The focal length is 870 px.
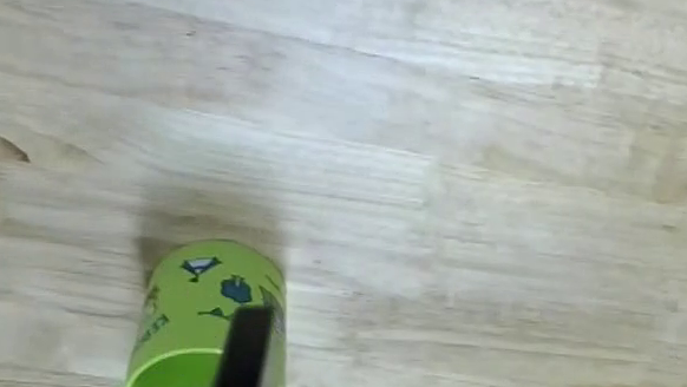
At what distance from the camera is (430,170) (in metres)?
0.49

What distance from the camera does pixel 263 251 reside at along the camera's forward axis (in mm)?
514

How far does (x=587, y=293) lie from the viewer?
54.3 centimetres

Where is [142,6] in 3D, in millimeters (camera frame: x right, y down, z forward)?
(-99, -92, 434)

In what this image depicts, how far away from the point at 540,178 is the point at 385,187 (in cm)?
8.9

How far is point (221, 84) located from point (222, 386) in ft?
1.12

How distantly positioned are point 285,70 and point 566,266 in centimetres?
21.4

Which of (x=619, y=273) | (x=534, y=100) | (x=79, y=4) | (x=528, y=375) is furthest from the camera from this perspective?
(x=528, y=375)

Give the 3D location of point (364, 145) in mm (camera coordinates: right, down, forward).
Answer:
(12, -26, 481)

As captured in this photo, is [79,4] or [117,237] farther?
[117,237]

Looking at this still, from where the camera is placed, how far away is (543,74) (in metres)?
0.46

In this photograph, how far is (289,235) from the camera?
50.9cm

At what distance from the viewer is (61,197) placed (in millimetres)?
488

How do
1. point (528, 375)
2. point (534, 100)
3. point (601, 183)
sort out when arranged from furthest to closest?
point (528, 375), point (601, 183), point (534, 100)

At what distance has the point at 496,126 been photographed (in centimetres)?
47.8

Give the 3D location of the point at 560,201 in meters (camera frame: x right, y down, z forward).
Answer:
(0.127, 0.005, 0.506)

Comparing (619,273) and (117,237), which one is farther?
(619,273)

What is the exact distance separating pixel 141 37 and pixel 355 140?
12.5cm

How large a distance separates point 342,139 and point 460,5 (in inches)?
3.76

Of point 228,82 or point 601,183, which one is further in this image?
point 601,183

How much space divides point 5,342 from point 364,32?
11.76 inches

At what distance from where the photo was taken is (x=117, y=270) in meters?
0.52

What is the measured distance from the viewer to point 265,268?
50.4 centimetres
